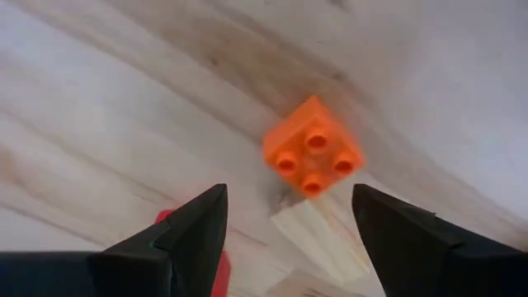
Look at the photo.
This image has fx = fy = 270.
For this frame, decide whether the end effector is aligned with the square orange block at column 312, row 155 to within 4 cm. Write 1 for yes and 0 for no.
1

